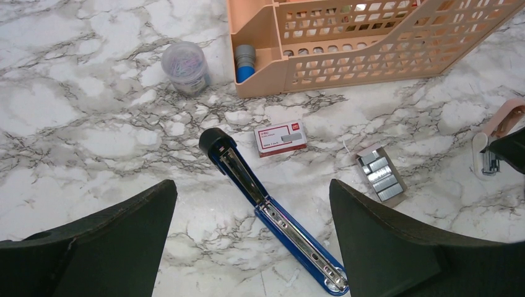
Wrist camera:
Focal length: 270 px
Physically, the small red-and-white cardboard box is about 67 mm in length.
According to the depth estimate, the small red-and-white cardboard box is 371 mm from the camera.
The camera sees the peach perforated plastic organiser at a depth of 422 mm.
